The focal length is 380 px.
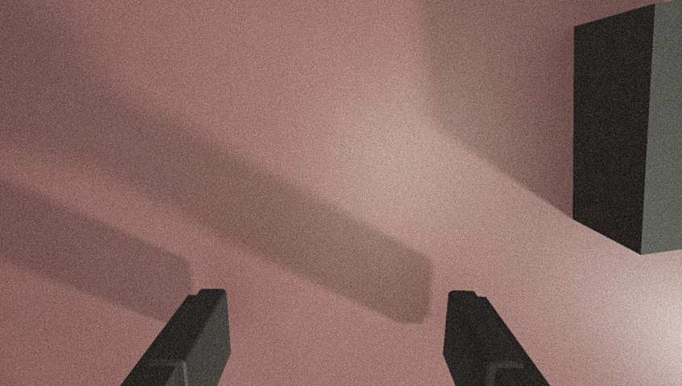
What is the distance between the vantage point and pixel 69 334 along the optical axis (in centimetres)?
13.2

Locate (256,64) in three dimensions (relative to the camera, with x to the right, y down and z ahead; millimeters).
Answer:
(-25, -37, 110)

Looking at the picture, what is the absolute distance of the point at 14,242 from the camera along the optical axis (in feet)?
0.403

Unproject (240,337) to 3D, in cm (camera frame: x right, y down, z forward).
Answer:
(-3.5, 5.1, 13.3)

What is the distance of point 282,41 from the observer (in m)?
0.109

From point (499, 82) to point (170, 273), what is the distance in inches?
4.78

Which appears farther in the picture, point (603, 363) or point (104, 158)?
point (603, 363)

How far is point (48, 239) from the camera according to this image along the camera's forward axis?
123 mm

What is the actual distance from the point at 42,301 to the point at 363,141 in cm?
12.1

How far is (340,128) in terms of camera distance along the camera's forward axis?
11.5cm

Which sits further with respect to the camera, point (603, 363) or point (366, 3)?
point (603, 363)

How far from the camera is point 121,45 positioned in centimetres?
10.8

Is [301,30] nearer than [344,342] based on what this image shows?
Yes

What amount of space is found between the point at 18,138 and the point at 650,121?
17.2cm

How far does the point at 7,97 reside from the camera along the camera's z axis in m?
0.111

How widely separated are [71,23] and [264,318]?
0.352 ft

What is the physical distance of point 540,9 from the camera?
0.353 feet
